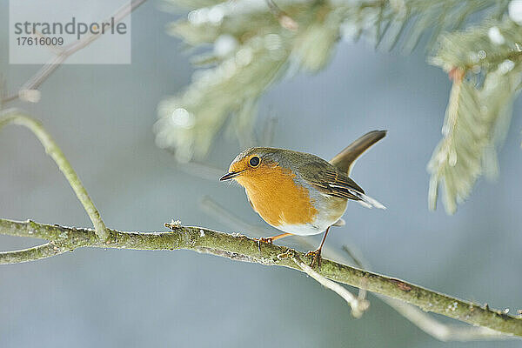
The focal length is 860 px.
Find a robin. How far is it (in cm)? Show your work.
Pixel: (302, 188)
Endpoints: (220, 179), (380, 204)
Size in the image = √((380 − 220)² + (204 − 179)²) = 162 px
True size ≈ 11.0 cm
Depth = focal length × true size ÷ size in the image = 860 × 11.0 ÷ 162 = 58.4 cm
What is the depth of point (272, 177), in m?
0.587
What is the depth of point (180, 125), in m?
0.641
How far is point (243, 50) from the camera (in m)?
0.622
